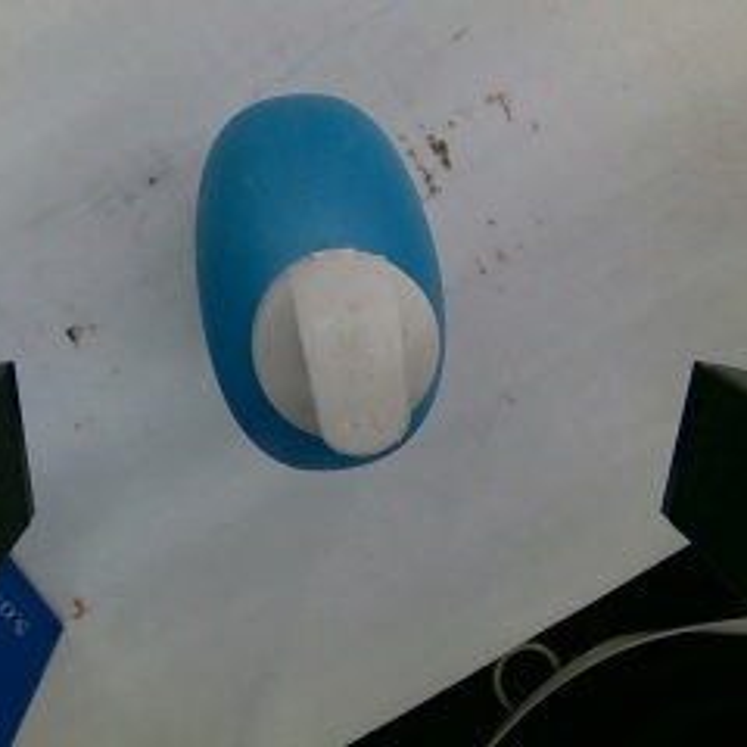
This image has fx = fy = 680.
How wide do my fingers need to spread to hold the white cap near <347, 337>? [mm] Leave out the unit.
Answer: 33
How much distance separates the camera from the white cap near <347, 337>? [mm] Leave out the unit.
Answer: 108
